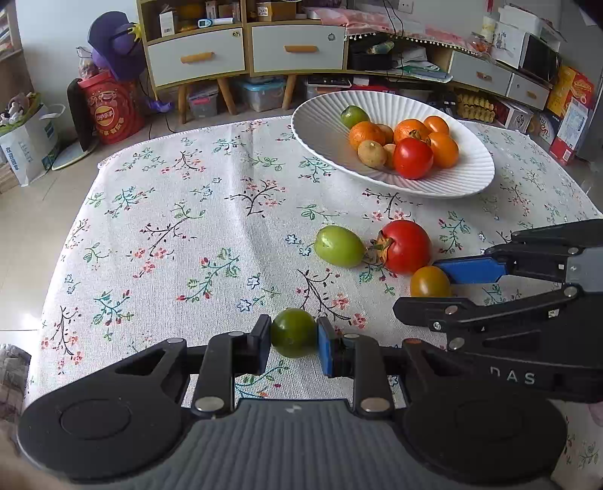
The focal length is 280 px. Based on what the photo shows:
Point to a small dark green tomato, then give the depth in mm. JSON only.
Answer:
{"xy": [294, 338], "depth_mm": 133}

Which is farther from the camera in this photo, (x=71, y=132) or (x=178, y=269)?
(x=71, y=132)

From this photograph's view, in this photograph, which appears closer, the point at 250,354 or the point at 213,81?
the point at 250,354

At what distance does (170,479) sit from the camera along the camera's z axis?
35mm

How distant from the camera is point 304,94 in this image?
3.526 ft

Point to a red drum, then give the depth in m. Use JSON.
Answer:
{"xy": [113, 109], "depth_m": 0.852}

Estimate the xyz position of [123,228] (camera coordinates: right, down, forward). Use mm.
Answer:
(-148, -25, 214)

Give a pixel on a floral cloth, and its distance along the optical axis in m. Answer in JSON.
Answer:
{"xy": [188, 211], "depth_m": 0.225}

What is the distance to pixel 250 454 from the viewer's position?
1.75 inches

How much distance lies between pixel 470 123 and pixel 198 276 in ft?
1.511

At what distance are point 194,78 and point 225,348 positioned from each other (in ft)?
3.531

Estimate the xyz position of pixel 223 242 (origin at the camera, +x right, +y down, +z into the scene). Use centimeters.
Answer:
(-5.1, -1.1, 20.2)

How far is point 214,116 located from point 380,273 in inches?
43.22

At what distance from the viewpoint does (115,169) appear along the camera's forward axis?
0.273m

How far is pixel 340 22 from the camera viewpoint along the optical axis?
2.462ft

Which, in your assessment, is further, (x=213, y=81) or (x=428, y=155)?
(x=213, y=81)

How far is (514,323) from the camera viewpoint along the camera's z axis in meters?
0.085

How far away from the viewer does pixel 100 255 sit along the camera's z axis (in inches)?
7.75

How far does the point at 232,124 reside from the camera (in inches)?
12.27
